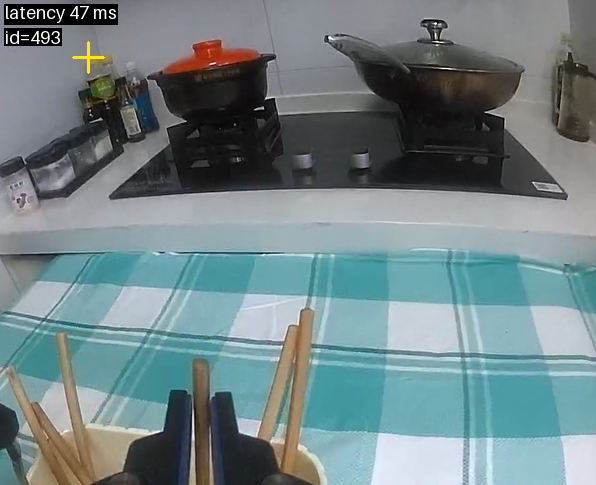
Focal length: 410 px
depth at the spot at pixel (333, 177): 24 inches
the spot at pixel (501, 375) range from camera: 14 inches
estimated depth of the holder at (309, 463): 7 inches
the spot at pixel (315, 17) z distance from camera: 35 inches
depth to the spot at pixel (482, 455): 11 inches
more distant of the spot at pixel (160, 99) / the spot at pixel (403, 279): the spot at pixel (160, 99)
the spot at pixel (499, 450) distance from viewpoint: 11 inches
